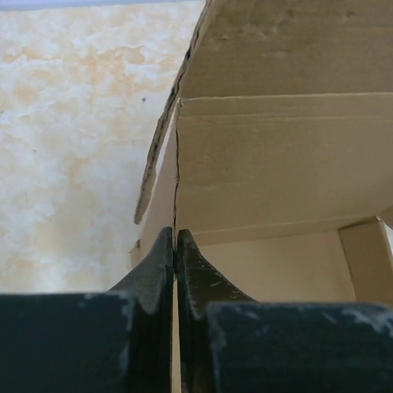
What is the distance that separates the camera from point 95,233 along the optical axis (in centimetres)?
33.3

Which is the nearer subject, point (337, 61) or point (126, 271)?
point (337, 61)

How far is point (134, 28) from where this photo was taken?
41.1 centimetres

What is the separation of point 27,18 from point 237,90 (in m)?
0.373

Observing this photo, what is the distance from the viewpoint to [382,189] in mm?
276

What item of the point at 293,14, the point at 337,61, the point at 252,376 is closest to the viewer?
the point at 252,376

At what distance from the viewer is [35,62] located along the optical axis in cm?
36.5

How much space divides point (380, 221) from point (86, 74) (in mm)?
371

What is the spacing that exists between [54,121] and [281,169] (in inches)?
10.50

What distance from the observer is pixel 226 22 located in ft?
0.341

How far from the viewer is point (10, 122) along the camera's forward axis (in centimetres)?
34.0

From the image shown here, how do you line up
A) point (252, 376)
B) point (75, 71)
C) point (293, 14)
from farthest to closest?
point (75, 71) → point (293, 14) → point (252, 376)

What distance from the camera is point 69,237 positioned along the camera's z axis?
1.067 feet

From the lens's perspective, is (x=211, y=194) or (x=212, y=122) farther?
(x=211, y=194)

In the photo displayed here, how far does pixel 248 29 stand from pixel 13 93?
335 mm

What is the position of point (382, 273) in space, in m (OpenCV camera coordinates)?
(0.197, 0.082, 0.351)

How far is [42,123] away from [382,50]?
1.083 ft

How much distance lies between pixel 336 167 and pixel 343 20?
4.92 inches

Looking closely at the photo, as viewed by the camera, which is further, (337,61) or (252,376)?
(337,61)

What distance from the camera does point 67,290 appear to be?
0.312 m

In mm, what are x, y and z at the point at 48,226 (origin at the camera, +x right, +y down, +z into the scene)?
(-153, 31, 323)

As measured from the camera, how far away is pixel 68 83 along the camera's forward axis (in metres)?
0.369

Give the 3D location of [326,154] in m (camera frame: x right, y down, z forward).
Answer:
(0.080, -0.026, 0.202)
